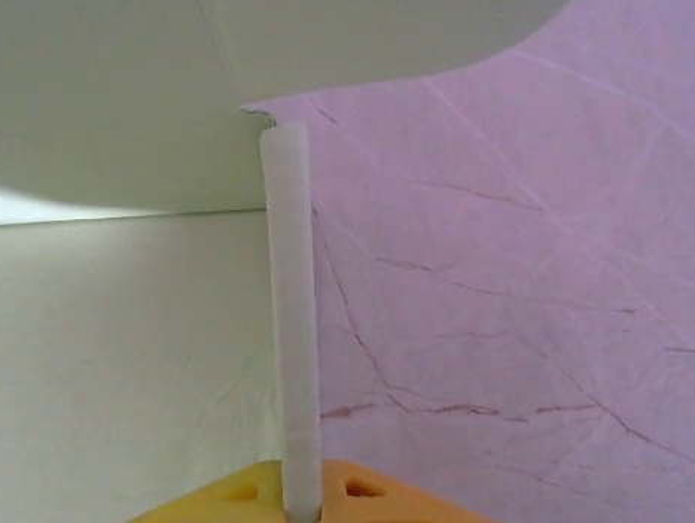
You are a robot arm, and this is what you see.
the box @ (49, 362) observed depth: 12.1 cm.
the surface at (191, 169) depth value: 10.4 cm.
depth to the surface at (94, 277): 12.1 cm.
